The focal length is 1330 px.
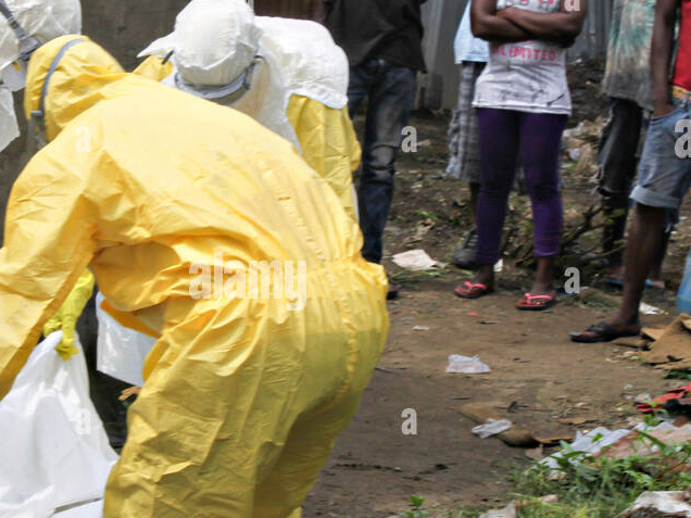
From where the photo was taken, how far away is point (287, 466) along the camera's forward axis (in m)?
2.78

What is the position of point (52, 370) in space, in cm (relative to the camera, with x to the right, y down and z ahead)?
(-80, 31, 359)

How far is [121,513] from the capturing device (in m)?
2.53

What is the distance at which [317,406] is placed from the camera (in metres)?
2.68

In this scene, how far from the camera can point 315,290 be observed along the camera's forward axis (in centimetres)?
262

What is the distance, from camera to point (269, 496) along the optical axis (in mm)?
2798

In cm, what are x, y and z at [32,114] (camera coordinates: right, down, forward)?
(-76, -35, 322)

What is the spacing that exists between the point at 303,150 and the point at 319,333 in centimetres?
192

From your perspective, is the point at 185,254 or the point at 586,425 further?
the point at 586,425

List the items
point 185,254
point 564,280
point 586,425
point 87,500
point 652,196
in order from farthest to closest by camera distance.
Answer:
point 564,280
point 652,196
point 586,425
point 87,500
point 185,254

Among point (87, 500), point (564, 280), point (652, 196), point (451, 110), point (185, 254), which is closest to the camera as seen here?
point (185, 254)

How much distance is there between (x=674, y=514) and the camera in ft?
12.7

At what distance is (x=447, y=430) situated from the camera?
503cm

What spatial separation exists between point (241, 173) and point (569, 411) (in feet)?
9.08

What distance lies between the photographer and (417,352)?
5912 millimetres

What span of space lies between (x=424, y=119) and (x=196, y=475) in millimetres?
7387

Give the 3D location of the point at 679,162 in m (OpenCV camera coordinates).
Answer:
(1.40, -0.40, 5.75)

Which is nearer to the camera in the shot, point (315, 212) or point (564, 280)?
point (315, 212)

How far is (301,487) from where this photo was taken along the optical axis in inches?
111

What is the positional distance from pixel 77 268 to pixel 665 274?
516 centimetres

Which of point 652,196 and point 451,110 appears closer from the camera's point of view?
point 652,196

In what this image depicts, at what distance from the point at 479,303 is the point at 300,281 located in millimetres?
4047

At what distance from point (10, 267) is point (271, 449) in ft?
2.00
